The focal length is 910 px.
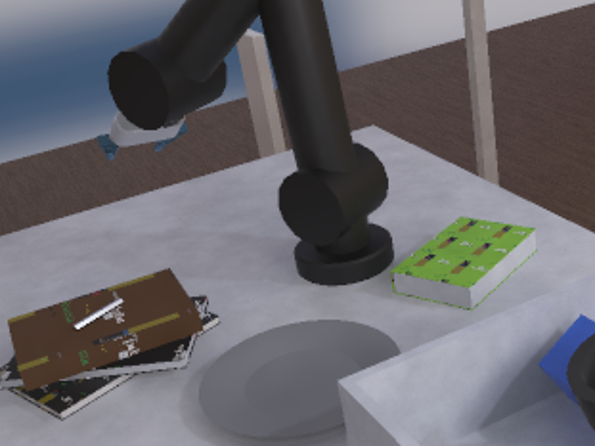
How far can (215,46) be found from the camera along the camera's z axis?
1.21m

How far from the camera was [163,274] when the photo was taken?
1273mm

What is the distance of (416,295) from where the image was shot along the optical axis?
119.4cm

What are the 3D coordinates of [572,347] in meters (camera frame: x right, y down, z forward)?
(0.274, 0.124, 0.880)

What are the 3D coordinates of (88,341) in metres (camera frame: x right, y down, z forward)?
(-0.255, 0.147, 1.134)

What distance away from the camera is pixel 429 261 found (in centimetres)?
120.9

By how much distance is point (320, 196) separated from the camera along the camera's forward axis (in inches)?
47.94

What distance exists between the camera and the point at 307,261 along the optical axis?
1275 millimetres

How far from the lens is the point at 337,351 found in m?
1.10

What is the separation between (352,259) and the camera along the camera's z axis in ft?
4.11

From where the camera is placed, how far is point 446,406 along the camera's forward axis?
884mm
